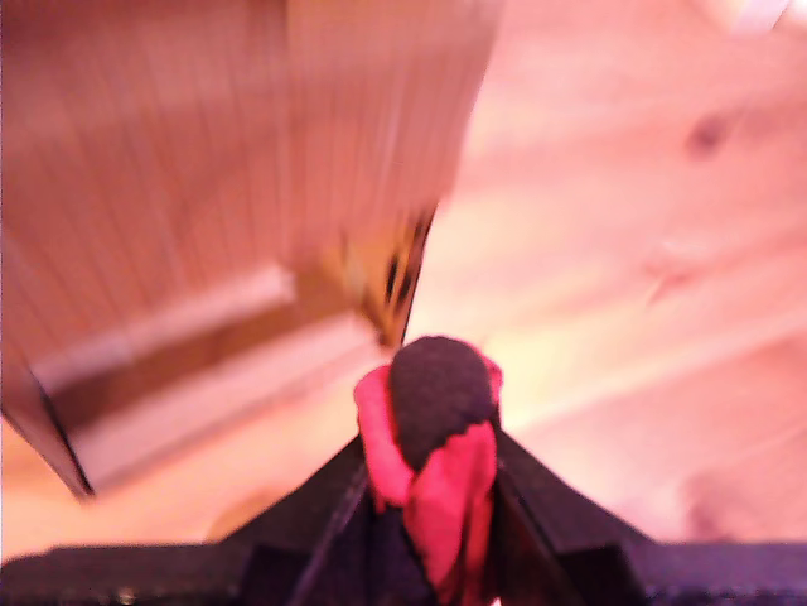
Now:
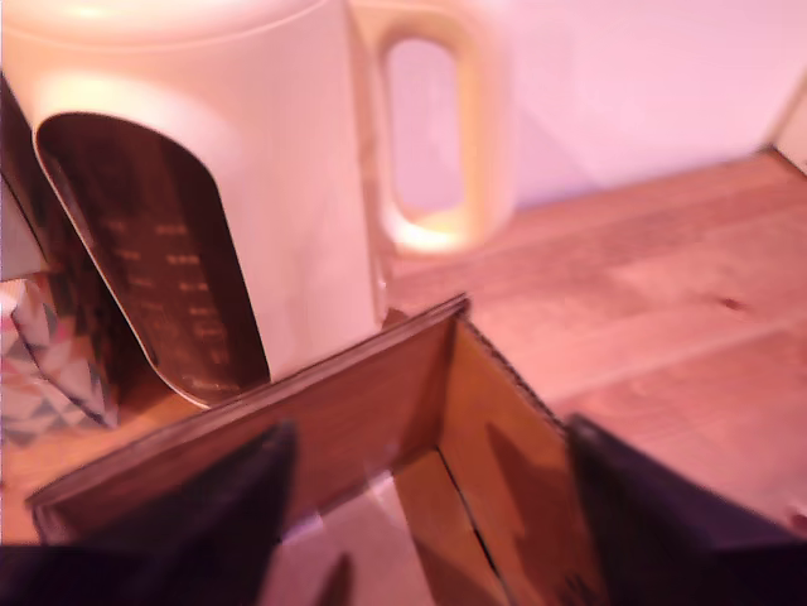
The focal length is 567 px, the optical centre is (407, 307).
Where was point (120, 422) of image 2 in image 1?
out of view
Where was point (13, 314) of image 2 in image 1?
out of view
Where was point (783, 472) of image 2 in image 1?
[647, 219]
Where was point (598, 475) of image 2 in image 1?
on the gripper
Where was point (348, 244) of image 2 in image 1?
out of view
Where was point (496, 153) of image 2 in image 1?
out of view
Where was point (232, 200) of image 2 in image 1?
out of view
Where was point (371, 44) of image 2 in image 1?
out of view
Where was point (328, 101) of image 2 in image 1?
out of view
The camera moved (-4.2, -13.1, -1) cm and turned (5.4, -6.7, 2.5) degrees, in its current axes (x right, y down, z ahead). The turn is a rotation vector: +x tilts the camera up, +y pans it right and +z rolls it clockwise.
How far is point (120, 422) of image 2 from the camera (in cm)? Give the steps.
Match in image 1: out of view, so can't triangulate
Depth ~ 36.6 cm
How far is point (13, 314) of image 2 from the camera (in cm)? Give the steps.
Match in image 1: out of view, so can't triangulate
Depth ~ 28.0 cm
